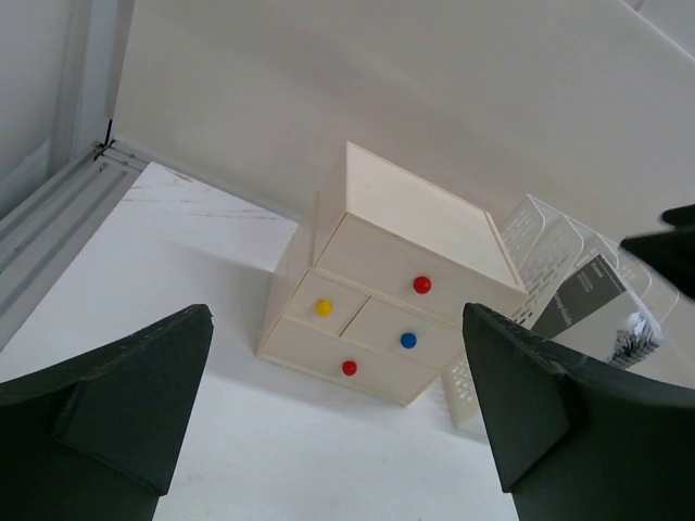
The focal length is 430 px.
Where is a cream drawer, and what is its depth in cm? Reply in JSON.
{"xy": [394, 379], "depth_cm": 55.9}
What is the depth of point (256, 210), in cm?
75.3
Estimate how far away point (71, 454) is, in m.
0.077
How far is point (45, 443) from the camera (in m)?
0.070
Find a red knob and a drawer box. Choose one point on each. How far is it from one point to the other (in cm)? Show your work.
Red knob: pixel (420, 284), depth ≈ 44.5 cm
Drawer box: pixel (327, 304), depth ≈ 46.7 cm
Gap in the image plane ≈ 10.1 cm
Depth gap = 46.7 − 44.5 = 2.2 cm
Distance = √(gap in the image plane² + depth gap²) = √(10.1² + 2.2²) = 10.3 cm
